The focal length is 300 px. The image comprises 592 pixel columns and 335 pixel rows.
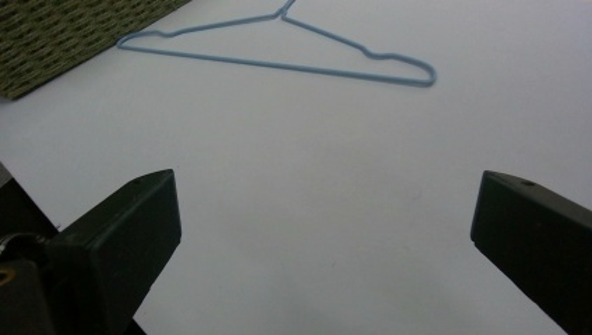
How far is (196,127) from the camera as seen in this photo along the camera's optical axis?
0.947 ft

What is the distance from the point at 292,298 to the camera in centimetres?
18.6

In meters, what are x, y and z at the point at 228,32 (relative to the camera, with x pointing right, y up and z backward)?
(-0.086, 0.173, -0.389)

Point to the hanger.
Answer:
[279,66]

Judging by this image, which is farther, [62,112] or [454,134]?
[62,112]

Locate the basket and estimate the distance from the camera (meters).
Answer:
(63, 35), 0.356 meters

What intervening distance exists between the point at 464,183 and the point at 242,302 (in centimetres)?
17.4

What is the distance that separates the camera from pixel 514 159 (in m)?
0.226

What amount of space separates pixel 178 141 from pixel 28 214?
0.137m

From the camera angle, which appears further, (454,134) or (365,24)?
(365,24)

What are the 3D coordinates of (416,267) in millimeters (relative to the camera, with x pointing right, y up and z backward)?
(75, -62, -188)

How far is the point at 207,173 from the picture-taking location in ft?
0.830

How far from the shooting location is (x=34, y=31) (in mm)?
336

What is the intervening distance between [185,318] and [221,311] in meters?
0.023

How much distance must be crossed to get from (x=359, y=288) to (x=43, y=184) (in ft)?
0.914

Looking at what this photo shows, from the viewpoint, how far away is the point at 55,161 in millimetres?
281

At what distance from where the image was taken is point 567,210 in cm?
6.9

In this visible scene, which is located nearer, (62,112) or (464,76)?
(464,76)

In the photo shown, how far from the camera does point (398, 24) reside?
0.359m
